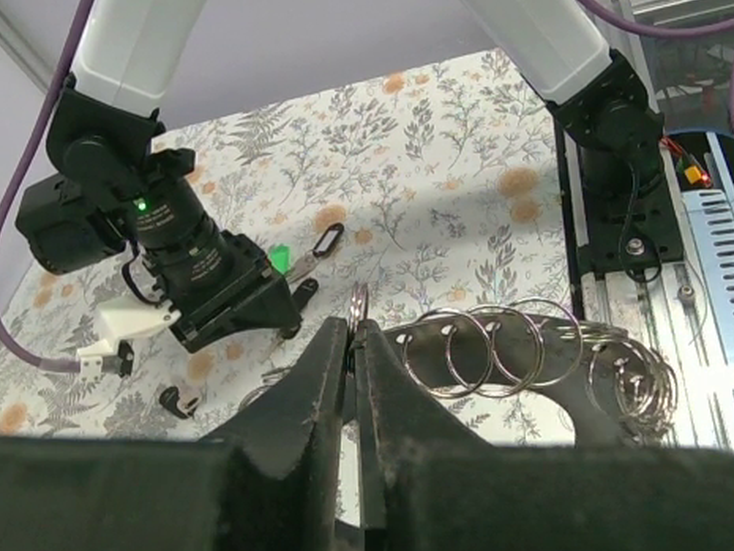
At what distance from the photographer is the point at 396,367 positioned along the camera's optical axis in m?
0.111

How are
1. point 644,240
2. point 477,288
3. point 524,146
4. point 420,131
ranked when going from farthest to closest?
point 420,131
point 524,146
point 477,288
point 644,240

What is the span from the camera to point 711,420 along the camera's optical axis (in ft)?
1.354

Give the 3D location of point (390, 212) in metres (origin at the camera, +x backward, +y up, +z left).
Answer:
(-0.642, 0.066, -0.025)

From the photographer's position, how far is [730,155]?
532mm

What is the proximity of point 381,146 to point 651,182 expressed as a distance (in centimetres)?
30.6

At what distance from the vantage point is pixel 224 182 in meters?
0.787

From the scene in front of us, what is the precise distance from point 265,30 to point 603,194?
52.0 cm

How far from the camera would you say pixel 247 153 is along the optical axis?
2.637ft

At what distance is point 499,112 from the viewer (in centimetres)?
67.3

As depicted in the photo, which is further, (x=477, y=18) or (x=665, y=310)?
(x=665, y=310)

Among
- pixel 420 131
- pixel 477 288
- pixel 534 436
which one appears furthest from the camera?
pixel 420 131

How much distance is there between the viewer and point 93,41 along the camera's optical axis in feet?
1.140

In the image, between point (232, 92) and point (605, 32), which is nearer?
point (605, 32)

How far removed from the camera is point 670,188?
0.533 meters

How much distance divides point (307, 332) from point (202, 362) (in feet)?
0.371

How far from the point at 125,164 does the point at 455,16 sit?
53.8 cm

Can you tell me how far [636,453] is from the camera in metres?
0.035

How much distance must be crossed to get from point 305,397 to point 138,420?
1.828 ft

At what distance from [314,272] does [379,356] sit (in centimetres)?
51.5

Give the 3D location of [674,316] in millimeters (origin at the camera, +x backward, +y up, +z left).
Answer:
(-464, -31, -232)

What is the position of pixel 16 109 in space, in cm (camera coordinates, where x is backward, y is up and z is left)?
(-87.4, 24.2, 51.2)

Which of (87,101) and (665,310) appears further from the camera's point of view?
(665,310)
